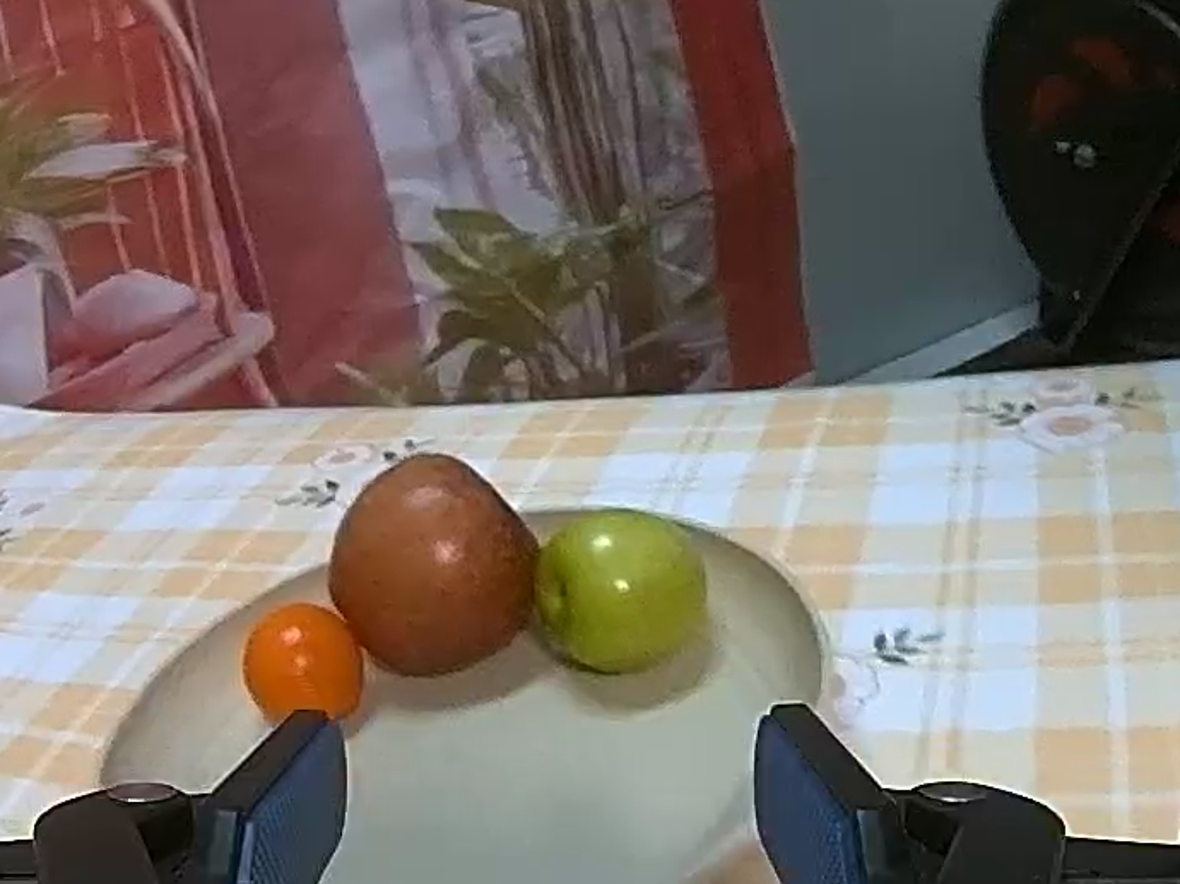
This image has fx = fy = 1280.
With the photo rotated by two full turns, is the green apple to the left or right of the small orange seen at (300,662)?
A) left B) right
B
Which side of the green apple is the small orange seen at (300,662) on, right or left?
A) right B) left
B
